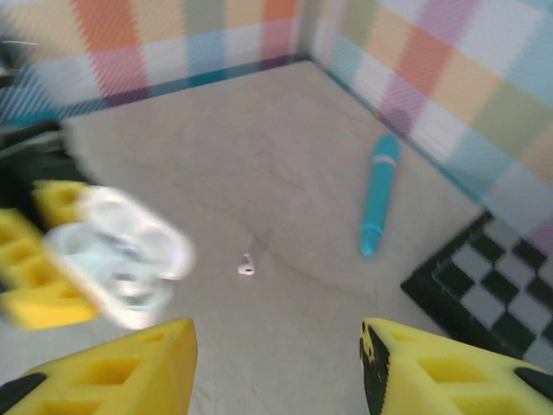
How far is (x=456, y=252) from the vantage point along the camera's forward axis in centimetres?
44.0

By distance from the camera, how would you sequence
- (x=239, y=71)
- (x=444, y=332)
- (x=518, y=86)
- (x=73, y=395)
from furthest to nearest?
(x=239, y=71) → (x=518, y=86) → (x=444, y=332) → (x=73, y=395)

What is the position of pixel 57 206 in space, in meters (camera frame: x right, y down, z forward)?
(-0.106, -0.001, 0.166)

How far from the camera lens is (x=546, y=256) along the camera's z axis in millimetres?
450

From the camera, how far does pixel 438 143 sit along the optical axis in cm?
60.8

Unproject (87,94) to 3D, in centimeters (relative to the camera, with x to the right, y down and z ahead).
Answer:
(-34.6, -21.4, 63.1)

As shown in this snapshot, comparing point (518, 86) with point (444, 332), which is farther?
point (518, 86)

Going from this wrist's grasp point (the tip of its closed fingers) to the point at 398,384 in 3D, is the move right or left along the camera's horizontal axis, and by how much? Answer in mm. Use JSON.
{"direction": "right", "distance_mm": 23}

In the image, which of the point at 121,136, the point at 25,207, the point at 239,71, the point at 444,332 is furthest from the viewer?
the point at 239,71

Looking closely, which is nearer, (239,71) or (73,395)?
(73,395)

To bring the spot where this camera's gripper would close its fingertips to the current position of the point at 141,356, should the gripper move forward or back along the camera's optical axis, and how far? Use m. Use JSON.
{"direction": "back", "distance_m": 0.023}

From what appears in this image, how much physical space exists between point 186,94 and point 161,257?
575 millimetres

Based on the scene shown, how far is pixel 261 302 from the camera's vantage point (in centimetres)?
41.7

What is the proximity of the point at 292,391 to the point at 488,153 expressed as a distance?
18.34 inches

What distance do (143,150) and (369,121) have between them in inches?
16.69

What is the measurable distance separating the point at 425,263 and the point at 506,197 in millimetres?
228

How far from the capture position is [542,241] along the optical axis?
51.4 cm

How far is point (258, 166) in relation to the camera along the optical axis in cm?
55.9

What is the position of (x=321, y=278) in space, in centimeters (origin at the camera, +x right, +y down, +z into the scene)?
(6.5, 9.2, 44.4)

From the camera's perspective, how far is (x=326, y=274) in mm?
449

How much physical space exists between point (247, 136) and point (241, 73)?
264mm

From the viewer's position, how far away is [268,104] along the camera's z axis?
26.25 inches

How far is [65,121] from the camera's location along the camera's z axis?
0.58 m

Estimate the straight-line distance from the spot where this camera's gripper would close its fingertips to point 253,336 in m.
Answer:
0.32

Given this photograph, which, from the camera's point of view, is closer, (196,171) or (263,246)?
(263,246)

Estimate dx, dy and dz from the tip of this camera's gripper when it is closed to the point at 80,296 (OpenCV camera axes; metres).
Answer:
(-0.088, 0.005, 0.060)

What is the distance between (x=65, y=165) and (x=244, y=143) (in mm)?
424
